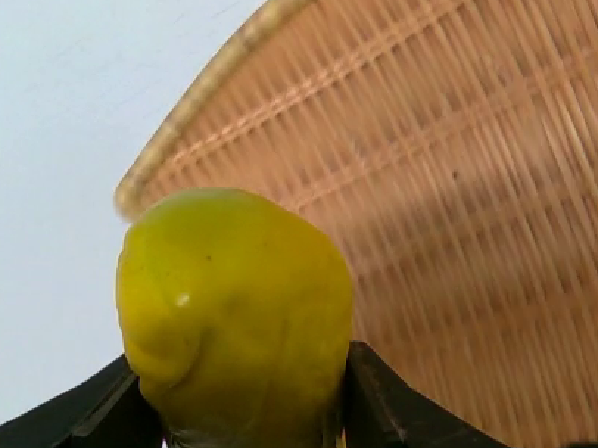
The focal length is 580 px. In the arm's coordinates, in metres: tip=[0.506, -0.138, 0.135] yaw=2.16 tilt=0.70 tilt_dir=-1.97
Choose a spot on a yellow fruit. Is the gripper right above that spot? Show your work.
Yellow fruit: at (236, 292)
Going straight down, the gripper lands at: (368, 257)
Error right in the picture ≈ 0.016 m (measured parallel to the ground, though from here the point appears left of the landing spot)
Error up in the picture ≈ 0.030 m (measured parallel to the ground, though from here the point appears below the landing spot)
Picture right, in the arm's axes = (cos(yaw), sin(yaw)) = (cos(2.16), sin(2.16)) = (-0.556, 0.831)
Picture up, in the arm's axes = (-sin(yaw), cos(yaw)) = (-0.831, -0.556)
Move = error right × picture right + error up × picture up = 0.016 × (-0.556, 0.831) + 0.030 × (-0.831, -0.556) = (-0.034, -0.003) m
Target = tip + move = (0.506, -0.138) + (-0.034, -0.003) = (0.472, -0.141) m
Length of the move = √((-0.034)² + (-0.003)²) = 0.034 m
Lined up (within 0.02 m)? 0.034 ≥ 0.02, so no
